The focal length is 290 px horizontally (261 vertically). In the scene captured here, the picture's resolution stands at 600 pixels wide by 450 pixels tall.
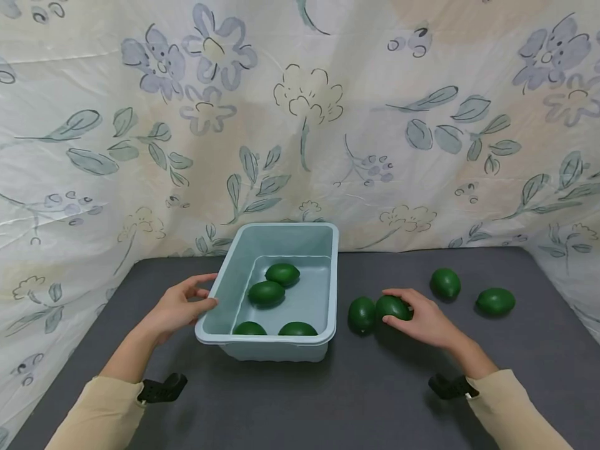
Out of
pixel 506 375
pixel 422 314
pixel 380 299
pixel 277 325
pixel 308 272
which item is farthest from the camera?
pixel 308 272

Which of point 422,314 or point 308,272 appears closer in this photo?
point 422,314

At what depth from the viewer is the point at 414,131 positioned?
0.49 m

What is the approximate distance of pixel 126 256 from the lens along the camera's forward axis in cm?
72.6

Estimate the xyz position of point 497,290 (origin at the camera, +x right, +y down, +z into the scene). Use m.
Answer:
(0.399, 0.147, 0.553)

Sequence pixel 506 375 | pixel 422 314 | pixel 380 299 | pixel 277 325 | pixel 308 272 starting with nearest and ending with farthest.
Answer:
pixel 506 375
pixel 422 314
pixel 380 299
pixel 277 325
pixel 308 272

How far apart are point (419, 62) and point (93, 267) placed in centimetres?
71.0

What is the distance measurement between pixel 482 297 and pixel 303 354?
1.212ft

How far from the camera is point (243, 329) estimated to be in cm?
56.3

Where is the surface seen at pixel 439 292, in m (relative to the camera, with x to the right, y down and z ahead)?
(0.293, 0.158, 0.589)

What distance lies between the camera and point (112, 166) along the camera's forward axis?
1.751 ft

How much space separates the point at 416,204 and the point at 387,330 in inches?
11.53

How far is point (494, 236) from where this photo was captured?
66.3cm

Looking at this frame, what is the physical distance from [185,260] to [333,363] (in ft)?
1.63

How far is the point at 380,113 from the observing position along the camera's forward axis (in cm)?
47.5

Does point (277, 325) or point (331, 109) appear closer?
point (331, 109)

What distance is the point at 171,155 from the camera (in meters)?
0.55

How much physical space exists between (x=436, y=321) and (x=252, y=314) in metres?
0.36

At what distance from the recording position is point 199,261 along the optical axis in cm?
82.6

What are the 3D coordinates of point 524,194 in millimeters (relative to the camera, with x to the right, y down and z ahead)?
(472, -72, 570)

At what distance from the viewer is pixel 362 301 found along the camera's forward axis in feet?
1.89

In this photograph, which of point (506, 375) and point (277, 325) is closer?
point (506, 375)

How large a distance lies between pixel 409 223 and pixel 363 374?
0.36 meters
